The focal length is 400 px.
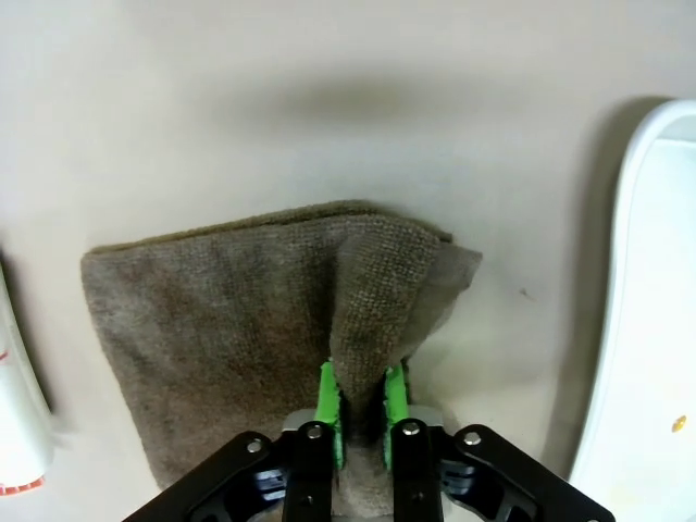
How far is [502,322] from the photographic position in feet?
0.470

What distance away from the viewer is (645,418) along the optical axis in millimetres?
146

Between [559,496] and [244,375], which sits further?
[244,375]

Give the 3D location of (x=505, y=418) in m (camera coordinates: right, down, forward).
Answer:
(0.071, 0.063, 0.155)

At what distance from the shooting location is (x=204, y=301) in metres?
0.141

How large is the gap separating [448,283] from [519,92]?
7.1 centimetres

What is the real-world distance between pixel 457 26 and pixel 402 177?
0.058 m

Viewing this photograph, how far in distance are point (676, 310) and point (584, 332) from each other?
5.0cm

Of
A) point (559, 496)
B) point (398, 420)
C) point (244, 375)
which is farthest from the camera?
point (244, 375)

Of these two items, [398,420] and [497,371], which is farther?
[497,371]

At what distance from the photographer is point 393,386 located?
0.397 ft

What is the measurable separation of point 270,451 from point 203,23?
14.6 centimetres

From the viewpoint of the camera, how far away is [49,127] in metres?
0.134

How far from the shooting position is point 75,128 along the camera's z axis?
0.437 feet

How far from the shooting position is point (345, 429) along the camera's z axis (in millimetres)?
124

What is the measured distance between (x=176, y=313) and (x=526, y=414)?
0.152 meters

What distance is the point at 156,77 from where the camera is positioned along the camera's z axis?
12.7 centimetres

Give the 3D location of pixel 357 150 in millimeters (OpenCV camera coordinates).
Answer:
(5, -42, 133)

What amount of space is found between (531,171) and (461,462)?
0.321 ft

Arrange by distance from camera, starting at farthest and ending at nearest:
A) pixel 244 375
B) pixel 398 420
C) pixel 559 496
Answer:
pixel 244 375
pixel 398 420
pixel 559 496

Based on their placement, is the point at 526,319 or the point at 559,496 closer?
the point at 559,496

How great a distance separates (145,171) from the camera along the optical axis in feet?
0.449

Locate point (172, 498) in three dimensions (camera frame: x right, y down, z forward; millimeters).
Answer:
(-39, 52, 76)
